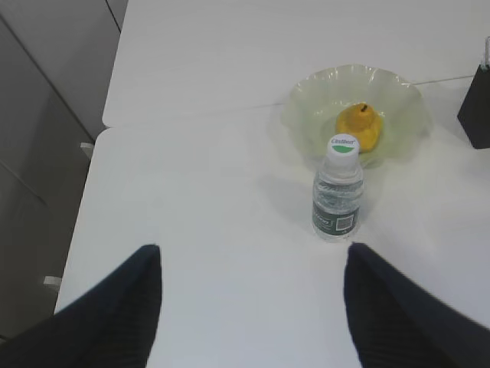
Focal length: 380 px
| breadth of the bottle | 5.6 centimetres |
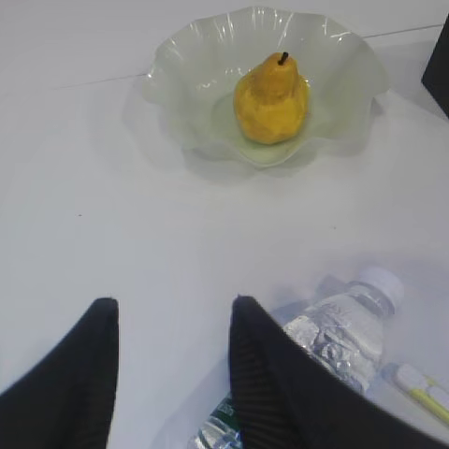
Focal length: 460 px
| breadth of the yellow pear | 6.8 centimetres |
